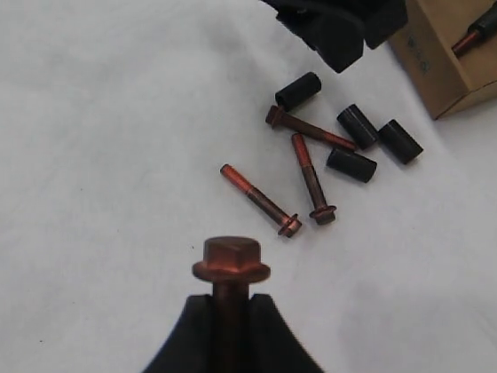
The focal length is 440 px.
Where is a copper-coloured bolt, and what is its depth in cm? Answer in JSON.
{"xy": [324, 213], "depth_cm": 32.4}
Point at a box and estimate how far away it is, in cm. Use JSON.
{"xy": [450, 83], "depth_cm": 32.6}
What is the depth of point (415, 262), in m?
0.331
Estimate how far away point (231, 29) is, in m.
0.377
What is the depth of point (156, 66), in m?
0.365
